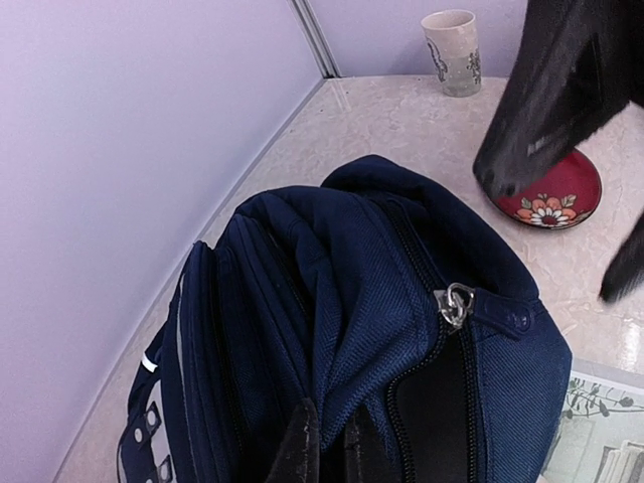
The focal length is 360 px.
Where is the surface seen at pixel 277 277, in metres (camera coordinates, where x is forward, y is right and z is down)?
(0.148, -0.019, 0.015)

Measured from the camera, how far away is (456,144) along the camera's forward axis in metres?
0.497

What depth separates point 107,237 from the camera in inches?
18.83

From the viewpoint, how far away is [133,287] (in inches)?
20.81

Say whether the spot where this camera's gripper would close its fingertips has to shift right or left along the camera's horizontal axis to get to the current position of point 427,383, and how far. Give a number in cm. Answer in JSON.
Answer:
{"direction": "right", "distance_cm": 3.0}

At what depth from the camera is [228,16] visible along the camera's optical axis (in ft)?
1.846

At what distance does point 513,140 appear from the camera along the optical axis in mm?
73

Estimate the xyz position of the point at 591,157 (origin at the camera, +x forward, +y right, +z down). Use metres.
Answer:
(0.387, 0.374, -0.118)

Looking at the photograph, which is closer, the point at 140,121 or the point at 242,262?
the point at 242,262

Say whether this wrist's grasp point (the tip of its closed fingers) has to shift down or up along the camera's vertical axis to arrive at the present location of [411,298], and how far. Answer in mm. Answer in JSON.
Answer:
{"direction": "up", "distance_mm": 34}

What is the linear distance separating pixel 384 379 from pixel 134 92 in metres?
0.553

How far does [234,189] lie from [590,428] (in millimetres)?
644

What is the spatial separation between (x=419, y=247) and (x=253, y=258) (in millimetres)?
81

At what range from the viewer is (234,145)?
654 millimetres

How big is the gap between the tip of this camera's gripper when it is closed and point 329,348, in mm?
21

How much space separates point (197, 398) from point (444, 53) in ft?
1.922

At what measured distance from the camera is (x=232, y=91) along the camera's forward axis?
2.032 ft

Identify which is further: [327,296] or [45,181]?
[45,181]

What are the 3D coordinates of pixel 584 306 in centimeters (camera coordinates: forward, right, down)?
(29.3, 26.9, 6.6)

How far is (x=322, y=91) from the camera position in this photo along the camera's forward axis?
0.755 m

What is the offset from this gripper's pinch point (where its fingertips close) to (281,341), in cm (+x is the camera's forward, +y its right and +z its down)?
(3.1, -1.6, -1.5)

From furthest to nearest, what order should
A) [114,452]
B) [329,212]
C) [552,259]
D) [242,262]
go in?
[114,452], [552,259], [242,262], [329,212]

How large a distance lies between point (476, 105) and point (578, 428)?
508 mm

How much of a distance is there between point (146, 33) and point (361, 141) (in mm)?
405

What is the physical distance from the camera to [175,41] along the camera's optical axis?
49.5 cm

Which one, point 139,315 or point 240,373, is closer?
point 240,373

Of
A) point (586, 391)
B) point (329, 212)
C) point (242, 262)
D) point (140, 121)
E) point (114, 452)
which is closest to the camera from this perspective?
point (329, 212)
